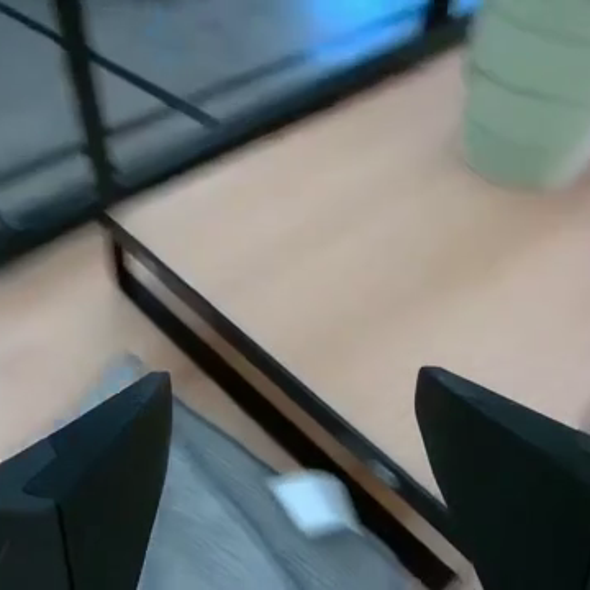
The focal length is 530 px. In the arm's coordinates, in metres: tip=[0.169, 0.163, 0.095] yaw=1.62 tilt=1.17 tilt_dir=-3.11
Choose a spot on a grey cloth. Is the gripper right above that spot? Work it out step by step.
Grey cloth: at (228, 543)
Going straight down, the gripper lands at: (264, 558)
Error right in the image ≈ -0.011 m
Error up in the image ≈ 0.005 m
Image right, in the arm's axes = (cos(yaw), sin(yaw)) = (cos(1.62), sin(1.62)) = (-0.049, 0.999)
Image up, in the arm's axes = (-sin(yaw), cos(yaw)) = (-0.999, -0.049)
Move = error right × image right + error up × image up = -0.011 × (-0.049, 0.999) + 0.005 × (-0.999, -0.049) = (-0.004, -0.011) m
New position = tip + move = (0.169, 0.163) + (-0.004, -0.011) = (0.165, 0.152) m
Length of the move = √((-0.004)² + (-0.011)²) = 0.012 m
Lined up (within 0.02 m)? 0.012 < 0.02, so yes
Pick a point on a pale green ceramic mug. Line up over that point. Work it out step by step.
Pale green ceramic mug: at (571, 59)
Going straight down, the gripper lands at: (264, 558)
Error right in the image ≈ 0.121 m
Error up in the image ≈ 0.155 m
Image right, in the arm's axes = (cos(yaw), sin(yaw)) = (cos(1.62), sin(1.62)) = (-0.049, 0.999)
Image up, in the arm's axes = (-sin(yaw), cos(yaw)) = (-0.999, -0.049)
Move = error right × image right + error up × image up = 0.121 × (-0.049, 0.999) + 0.155 × (-0.999, -0.049) = (-0.161, 0.113) m
New position = tip + move = (0.169, 0.163) + (-0.161, 0.113) = (0.008, 0.276) m
Length of the move = √((-0.161)² + 0.113²) = 0.197 m
Lined up before moving (within 0.02 m)? 0.197 ≥ 0.02, so no
